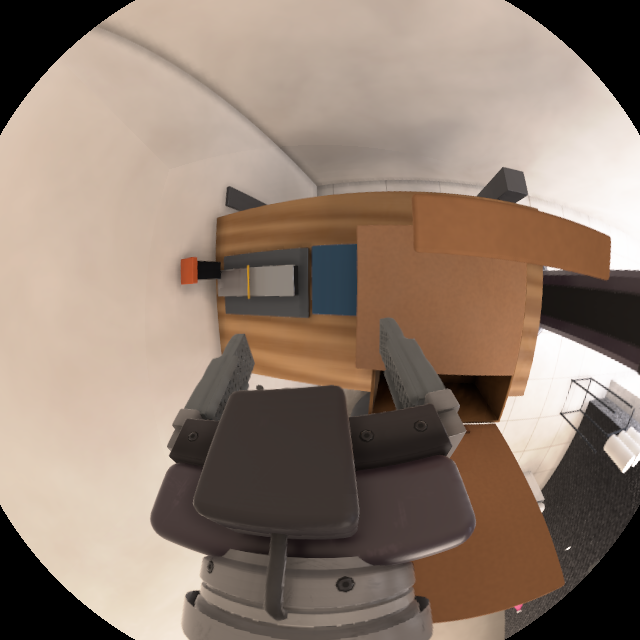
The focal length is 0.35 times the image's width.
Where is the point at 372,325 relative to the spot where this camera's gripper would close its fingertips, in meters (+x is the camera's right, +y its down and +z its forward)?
(0.068, -0.010, 0.107)

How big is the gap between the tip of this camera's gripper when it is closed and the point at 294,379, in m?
0.357

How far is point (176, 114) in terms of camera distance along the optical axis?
274mm

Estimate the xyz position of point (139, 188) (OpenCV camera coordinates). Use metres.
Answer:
(-0.341, -0.249, 0.270)

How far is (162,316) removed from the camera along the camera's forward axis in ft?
1.227

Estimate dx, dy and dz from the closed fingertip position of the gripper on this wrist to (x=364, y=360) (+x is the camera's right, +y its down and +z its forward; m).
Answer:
(0.061, 0.035, 0.118)

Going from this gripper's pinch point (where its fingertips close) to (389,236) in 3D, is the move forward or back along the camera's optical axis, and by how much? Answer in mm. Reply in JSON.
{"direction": "forward", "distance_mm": 83}

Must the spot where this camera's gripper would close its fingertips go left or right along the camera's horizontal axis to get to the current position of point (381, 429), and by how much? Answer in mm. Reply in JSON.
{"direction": "right", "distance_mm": 24}

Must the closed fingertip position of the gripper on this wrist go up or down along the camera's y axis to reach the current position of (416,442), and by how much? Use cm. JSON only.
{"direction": "down", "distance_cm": 2.0}

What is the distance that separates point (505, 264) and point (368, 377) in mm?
324

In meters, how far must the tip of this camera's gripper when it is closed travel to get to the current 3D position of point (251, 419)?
0.112

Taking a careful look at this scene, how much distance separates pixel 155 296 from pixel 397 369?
44.6 cm

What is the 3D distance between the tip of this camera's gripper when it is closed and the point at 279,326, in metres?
0.333

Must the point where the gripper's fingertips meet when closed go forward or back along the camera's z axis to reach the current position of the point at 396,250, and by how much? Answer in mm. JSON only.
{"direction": "forward", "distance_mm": 83}

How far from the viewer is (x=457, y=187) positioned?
898 mm

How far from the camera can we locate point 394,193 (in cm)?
35.6

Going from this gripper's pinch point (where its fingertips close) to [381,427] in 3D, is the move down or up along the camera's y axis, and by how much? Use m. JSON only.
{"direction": "down", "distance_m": 0.018}

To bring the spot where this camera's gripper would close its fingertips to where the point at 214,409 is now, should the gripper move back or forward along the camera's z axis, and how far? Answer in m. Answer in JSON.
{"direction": "back", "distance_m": 0.065}

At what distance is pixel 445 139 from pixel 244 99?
718mm

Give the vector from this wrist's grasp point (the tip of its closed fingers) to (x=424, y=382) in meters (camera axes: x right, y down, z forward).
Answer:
(0.051, 0.011, -0.069)
